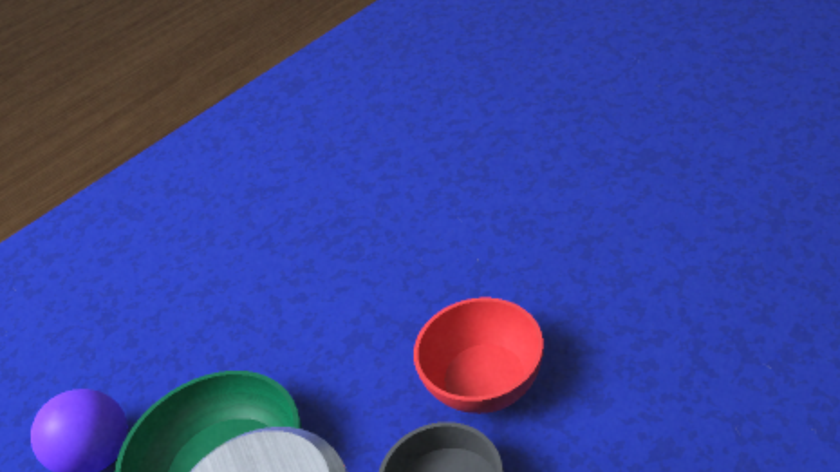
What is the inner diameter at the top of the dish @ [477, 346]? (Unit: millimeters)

59

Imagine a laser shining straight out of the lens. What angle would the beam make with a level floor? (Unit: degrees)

42

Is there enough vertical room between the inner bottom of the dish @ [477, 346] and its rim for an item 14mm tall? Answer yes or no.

yes

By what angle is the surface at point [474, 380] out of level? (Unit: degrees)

0

